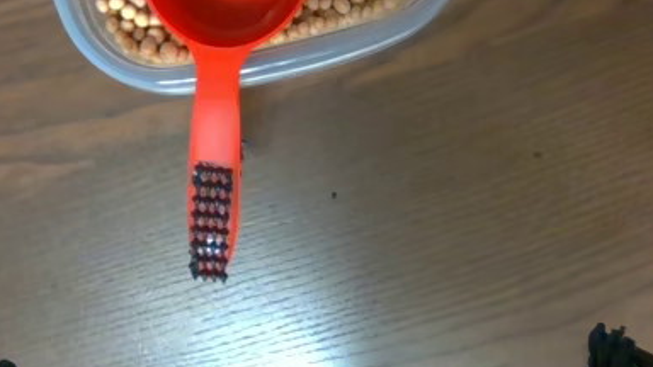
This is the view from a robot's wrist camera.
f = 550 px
Query: how far away is point <492, 145> from the camera in this shot
(Unit: centimetres) No need to be exact. Format: JSON
Result: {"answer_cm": 30}
Query: the depth at point <611, 349>, in centimetres? No need to be exact. Format: JSON
Result: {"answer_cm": 9}
Query: Is point <2, 65> farther from the camera than point <320, 366>, or is it the other way around? Format: JSON
Result: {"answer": "point <320, 366>"}
